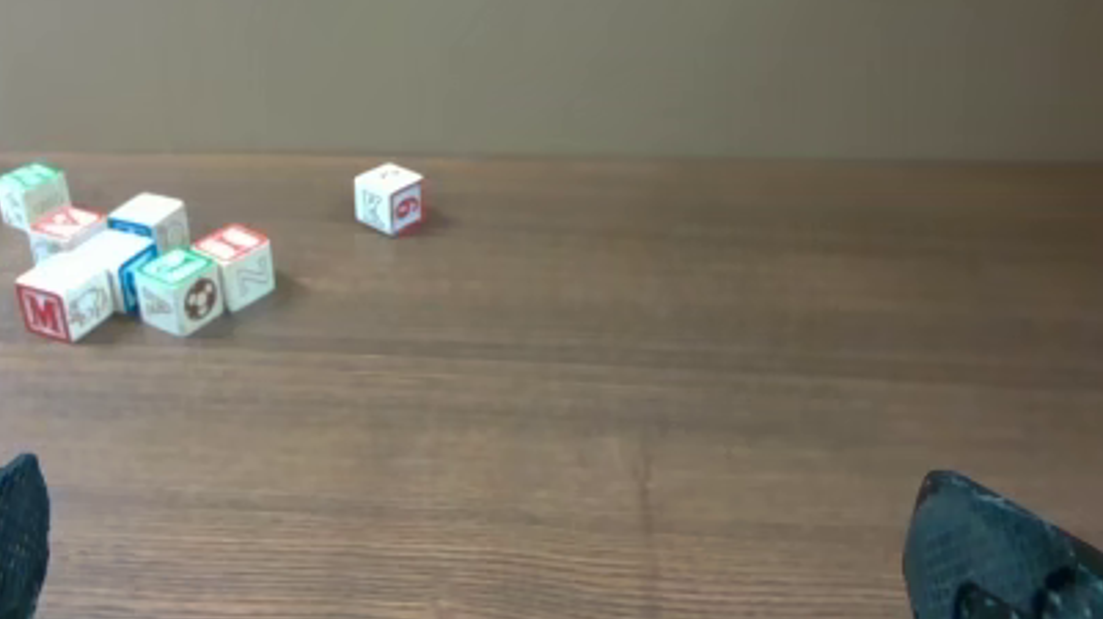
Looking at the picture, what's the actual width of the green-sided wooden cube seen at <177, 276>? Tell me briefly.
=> Close to 39 mm.
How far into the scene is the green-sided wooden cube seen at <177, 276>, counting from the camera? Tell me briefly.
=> About 431 mm from the camera.
